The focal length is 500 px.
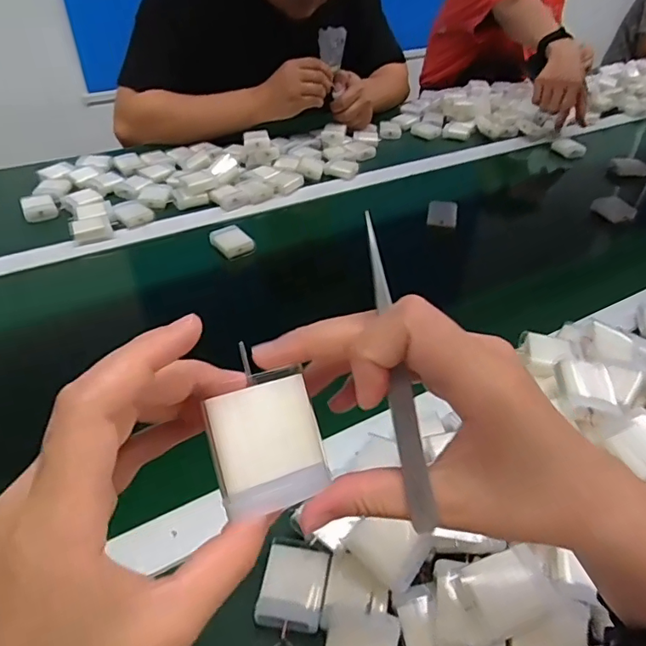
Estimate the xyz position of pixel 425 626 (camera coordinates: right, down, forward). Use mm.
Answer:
(63, 186, 308)

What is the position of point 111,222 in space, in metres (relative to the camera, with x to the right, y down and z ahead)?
(-0.294, -0.140, 0.701)

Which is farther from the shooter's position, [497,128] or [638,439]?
[497,128]

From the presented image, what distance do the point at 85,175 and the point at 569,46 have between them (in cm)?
88.6

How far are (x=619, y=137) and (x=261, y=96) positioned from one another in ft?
2.576

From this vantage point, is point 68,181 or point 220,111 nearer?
point 68,181

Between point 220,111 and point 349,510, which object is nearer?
point 349,510

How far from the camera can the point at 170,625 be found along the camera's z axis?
159 millimetres

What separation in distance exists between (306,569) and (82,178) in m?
0.693

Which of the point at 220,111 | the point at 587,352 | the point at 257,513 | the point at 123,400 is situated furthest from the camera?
the point at 220,111

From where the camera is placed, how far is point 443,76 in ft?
5.018

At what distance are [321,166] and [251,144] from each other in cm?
12.1

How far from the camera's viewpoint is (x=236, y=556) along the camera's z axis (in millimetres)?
177

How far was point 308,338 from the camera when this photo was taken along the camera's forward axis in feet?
0.653

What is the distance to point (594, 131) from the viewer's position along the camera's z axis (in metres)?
1.106

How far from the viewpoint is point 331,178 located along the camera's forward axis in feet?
2.779

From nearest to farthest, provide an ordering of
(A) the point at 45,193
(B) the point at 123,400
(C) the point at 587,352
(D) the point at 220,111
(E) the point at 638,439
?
(B) the point at 123,400 → (E) the point at 638,439 → (C) the point at 587,352 → (A) the point at 45,193 → (D) the point at 220,111

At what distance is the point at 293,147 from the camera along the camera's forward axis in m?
0.895

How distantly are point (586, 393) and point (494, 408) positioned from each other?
26.2cm

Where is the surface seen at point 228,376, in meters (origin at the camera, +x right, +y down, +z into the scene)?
(-0.036, 0.020, 0.193)

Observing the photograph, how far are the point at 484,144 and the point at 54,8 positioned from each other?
1202 millimetres

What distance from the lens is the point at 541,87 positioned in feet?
3.094

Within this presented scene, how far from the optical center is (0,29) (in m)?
1.279
